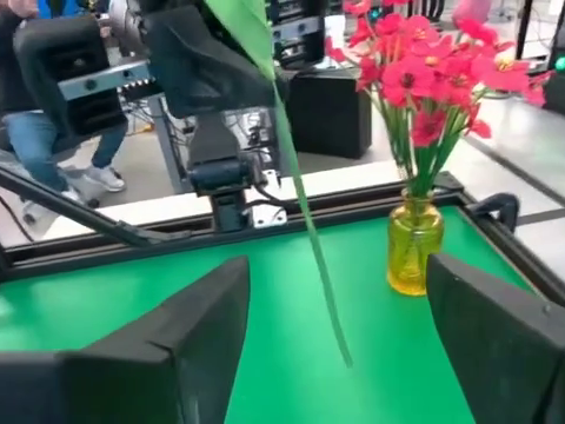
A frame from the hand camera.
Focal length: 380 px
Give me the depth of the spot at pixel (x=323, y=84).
About 245.1 cm.
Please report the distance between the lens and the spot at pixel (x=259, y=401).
It's 37.9 cm away.
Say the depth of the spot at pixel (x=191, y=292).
I'd estimate 8.0 cm.
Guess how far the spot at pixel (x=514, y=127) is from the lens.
Roughly 280.7 cm.
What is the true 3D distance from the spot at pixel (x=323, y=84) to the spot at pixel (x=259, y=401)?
Close to 232.5 cm.
